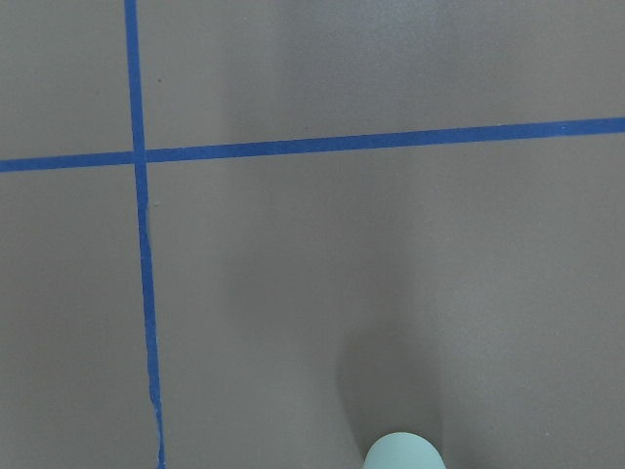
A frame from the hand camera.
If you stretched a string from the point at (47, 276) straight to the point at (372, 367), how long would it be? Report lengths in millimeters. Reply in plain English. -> Going straight from the point at (47, 276) to the point at (372, 367) covers 281 mm.
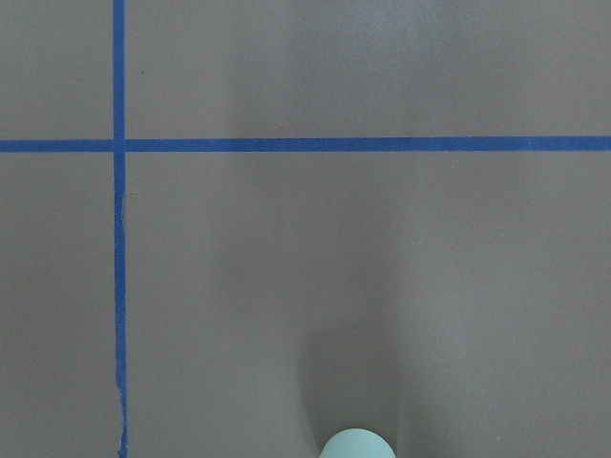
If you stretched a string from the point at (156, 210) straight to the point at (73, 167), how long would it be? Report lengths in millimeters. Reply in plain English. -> Going straight from the point at (156, 210) to the point at (73, 167) covers 81 mm.
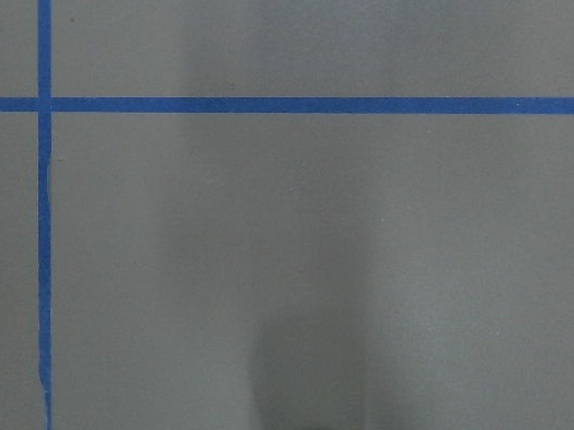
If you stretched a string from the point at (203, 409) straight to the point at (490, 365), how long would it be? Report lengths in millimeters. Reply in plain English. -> Going straight from the point at (203, 409) to the point at (490, 365) covers 193 mm.
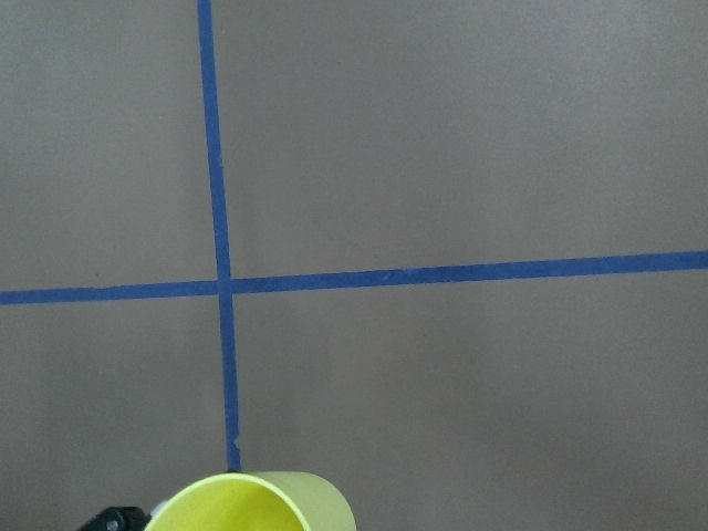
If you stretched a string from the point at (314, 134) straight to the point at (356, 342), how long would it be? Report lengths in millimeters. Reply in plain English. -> Going straight from the point at (314, 134) to the point at (356, 342) covers 136 mm.
